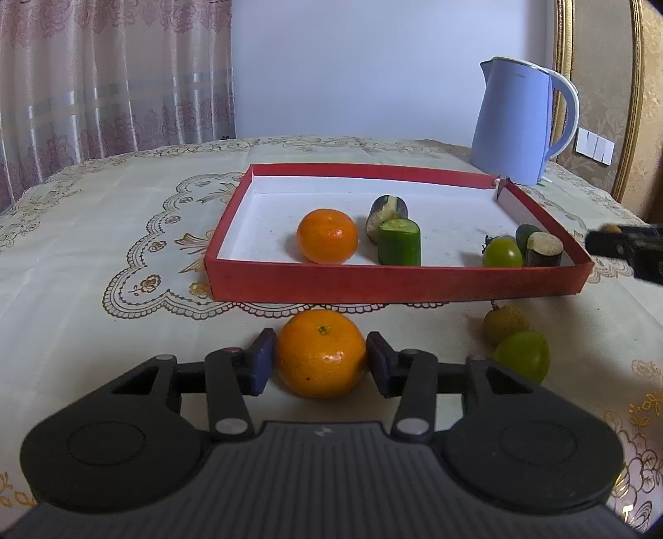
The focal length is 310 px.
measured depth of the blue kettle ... 440 mm
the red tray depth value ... 348 mm
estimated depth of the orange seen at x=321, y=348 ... 125 mm
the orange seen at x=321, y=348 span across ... 39 mm
